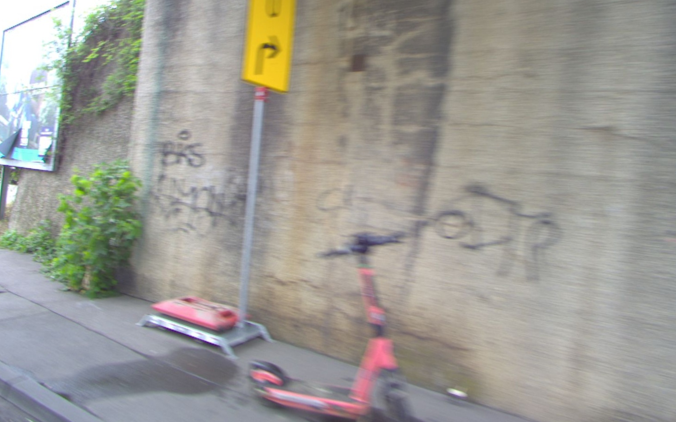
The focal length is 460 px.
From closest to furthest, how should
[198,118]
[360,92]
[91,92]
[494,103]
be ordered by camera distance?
[494,103]
[360,92]
[198,118]
[91,92]

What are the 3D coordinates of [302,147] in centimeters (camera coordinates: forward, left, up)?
(431, 33, 58)

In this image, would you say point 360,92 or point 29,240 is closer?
point 360,92

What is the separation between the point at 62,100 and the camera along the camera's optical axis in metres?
7.25

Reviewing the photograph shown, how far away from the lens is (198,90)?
16.5 ft

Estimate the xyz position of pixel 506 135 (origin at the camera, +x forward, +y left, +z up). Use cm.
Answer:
(340, -125, 54)

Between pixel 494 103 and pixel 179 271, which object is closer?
pixel 494 103

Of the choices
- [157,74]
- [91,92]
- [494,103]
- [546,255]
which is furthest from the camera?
[91,92]

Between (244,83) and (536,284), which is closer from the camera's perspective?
(536,284)

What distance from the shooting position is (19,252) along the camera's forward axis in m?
7.37

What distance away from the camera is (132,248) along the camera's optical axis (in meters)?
5.41

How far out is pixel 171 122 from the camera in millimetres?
5207

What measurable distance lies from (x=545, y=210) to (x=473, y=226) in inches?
20.7

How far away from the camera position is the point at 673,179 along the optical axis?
2921 mm

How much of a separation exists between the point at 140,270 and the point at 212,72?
2.34 meters

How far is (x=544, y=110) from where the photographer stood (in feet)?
10.9

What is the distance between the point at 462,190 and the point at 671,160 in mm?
1335

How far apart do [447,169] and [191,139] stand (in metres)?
2.89

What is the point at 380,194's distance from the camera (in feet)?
12.8

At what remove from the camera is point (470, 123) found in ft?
11.7

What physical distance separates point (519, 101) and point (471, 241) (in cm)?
107

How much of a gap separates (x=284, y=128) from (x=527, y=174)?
7.28 ft

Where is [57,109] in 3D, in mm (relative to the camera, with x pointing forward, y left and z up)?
(7371, 4452, 1560)
